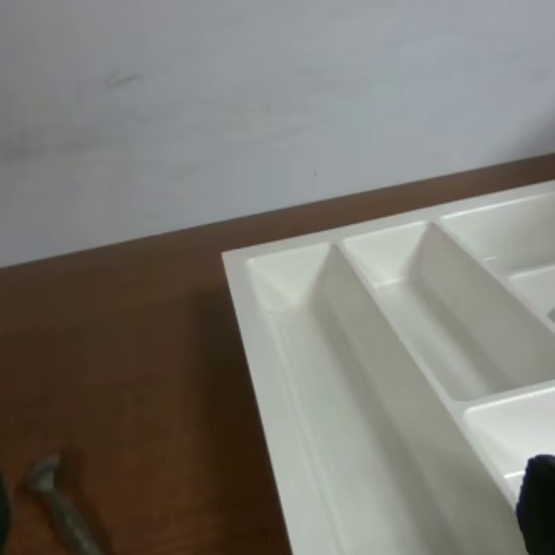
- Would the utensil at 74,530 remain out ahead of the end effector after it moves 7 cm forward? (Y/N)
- Y
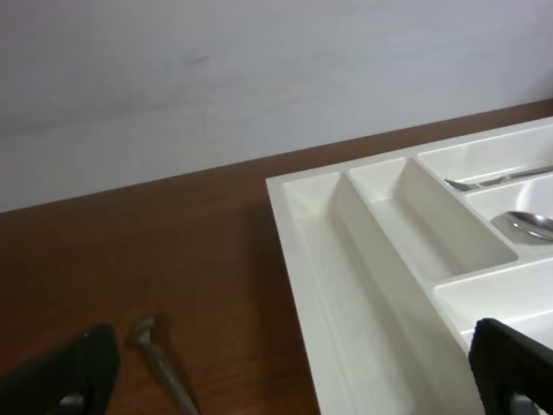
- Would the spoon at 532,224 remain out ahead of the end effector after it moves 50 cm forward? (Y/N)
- N
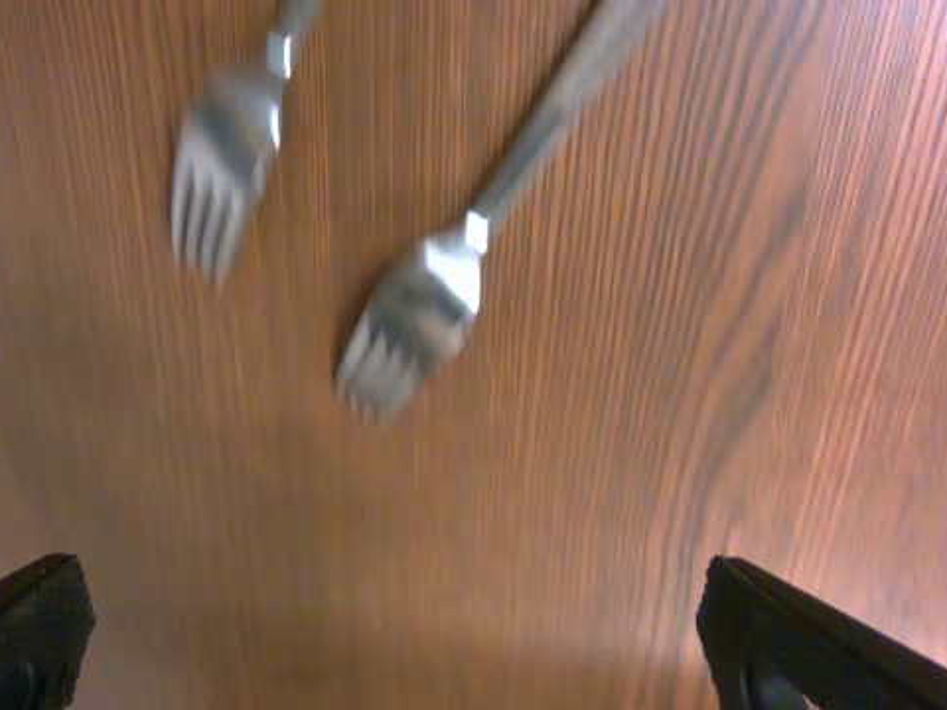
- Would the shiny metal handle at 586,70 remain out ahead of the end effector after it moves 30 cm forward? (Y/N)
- N
